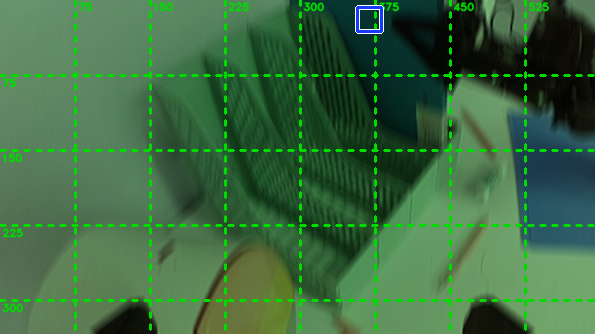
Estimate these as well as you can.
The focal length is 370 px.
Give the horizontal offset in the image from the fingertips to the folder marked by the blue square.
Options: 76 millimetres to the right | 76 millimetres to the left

76 millimetres to the right

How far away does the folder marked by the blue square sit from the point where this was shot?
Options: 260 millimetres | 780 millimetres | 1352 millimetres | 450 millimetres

450 millimetres

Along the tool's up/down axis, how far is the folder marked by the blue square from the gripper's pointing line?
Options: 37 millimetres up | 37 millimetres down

37 millimetres up

